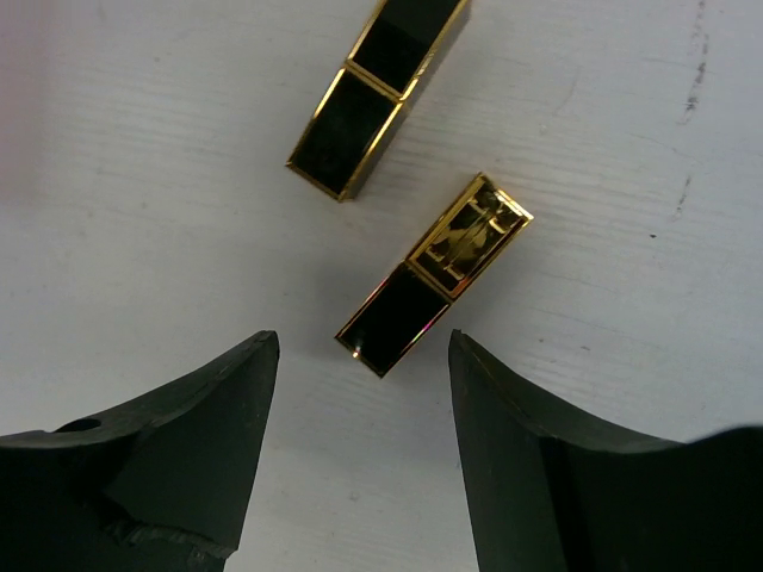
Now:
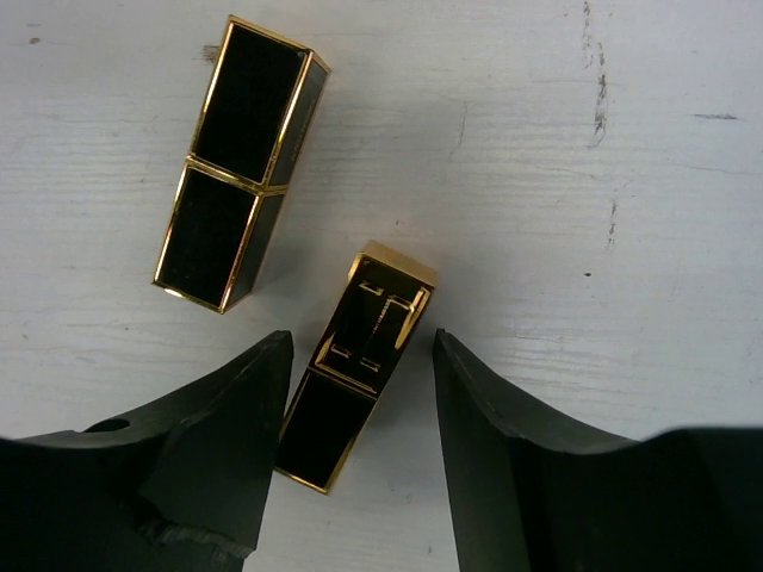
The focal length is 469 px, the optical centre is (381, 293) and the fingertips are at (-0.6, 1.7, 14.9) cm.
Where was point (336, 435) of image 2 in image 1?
[409, 323]
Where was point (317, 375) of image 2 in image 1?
[408, 269]
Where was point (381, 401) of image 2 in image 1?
[454, 308]
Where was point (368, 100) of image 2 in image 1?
[496, 50]
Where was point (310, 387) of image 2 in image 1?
[397, 280]
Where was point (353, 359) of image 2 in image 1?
[442, 263]
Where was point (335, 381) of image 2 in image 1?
[422, 278]
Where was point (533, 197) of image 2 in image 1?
[619, 159]
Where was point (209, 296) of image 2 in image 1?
[332, 184]
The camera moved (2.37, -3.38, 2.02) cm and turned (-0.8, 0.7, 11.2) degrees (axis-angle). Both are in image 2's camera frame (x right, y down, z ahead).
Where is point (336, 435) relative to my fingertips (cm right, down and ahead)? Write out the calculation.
In image 1: (409, 323)
Lens distortion: small
Without the rotation = (409, 323) rotated by (0.8, -0.7, -11.2) degrees = (408, 311)
Disparity in y = 311 - 435 = -124 px
Pixels from centre = 311 - 293 = 18 px
Depth = (focal length · move down - pixels from centre · move ahead) / disparity = (469 · (-3.38) - 18 · 2.02) / (-124) = (-1585.22 - 36.36) / (-124) = -1621.58 / (-124) = 13.1 cm
Right of the camera = (x - centre x) · depth / focal length = (336 - 381) · 13.1 / 469 = -1.3 cm
Down from the camera = (y - centre y) · depth / focal length = (435 - 293) · 13.1 / 469 = 4.0 cm
Offset = (right, down, depth) - fingertips = (-1.3, 4.0, 13.1) - (-0.6, 1.7, 14.9) = (-0.7, 2.3, -1.8) cm
If I closed now, would that point be between the fingertips? maybe
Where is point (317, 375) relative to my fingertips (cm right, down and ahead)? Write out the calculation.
In image 1: (408, 269)
Lens distortion: small
Without the rotation = (408, 269) rotated by (0.8, -0.7, -11.2) degrees = (396, 258)
Disparity in y = 258 - 375 = -117 px
Pixels from centre = 258 - 293 = -35 px
Depth = (focal length · move down - pixels from centre · move ahead) / disparity = (469 · (-3.38) - (-35) · 2.02) / (-117) = (-1585.22 - (-70.7)) / (-117) = -1514.52 / (-117) = 12.9 cm
Right of the camera = (x - centre x) · depth / focal length = (317 - 381) · 12.9 / 469 = -1.8 cm
Down from the camera = (y - centre y) · depth / focal length = (375 - 293) · 12.9 / 469 = 2.3 cm
Offset = (right, down, depth) - fingertips = (-1.8, 2.3, 12.9) - (-0.6, 1.7, 14.9) = (-1.2, 0.6, -2.0) cm
If I closed now, would that point be between the fingertips? maybe
